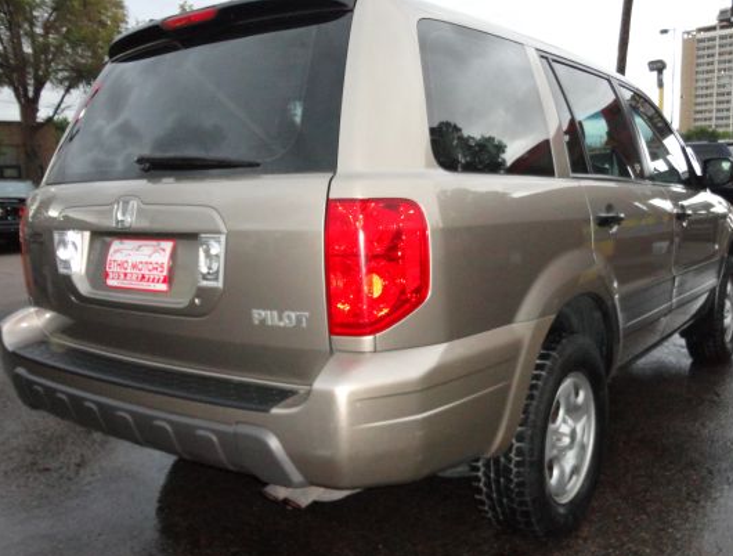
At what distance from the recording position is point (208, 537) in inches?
98.0

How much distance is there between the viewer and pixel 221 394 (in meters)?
1.93

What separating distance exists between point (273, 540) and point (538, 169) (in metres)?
1.63

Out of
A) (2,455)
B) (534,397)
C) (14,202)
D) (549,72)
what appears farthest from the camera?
(14,202)

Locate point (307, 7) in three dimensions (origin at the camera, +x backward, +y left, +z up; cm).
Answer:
(-206, 18, 82)

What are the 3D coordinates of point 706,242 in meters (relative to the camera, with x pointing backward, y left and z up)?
(-3.95, -1.99, 0.21)

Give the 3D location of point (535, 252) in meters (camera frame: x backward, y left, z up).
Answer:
(-2.21, -0.55, 0.08)

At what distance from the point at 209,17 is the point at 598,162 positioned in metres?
1.65

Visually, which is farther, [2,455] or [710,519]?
[2,455]

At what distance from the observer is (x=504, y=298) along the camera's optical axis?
2.05 metres

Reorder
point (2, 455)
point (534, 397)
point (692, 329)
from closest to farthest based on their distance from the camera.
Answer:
point (534, 397), point (2, 455), point (692, 329)

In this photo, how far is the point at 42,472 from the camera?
3.06 meters

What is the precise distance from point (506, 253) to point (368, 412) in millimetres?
682

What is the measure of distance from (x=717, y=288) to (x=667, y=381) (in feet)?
2.20

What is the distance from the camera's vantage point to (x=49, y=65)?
31.4m

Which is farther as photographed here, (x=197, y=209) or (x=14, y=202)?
(x=14, y=202)

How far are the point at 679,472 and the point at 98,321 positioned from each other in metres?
2.43

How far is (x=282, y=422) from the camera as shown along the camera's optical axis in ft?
5.87

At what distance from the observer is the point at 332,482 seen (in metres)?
1.80

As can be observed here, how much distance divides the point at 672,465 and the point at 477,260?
1.70 meters

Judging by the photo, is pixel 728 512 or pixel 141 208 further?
pixel 728 512

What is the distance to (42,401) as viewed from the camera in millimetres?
2384

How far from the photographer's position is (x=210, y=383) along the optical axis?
200 centimetres
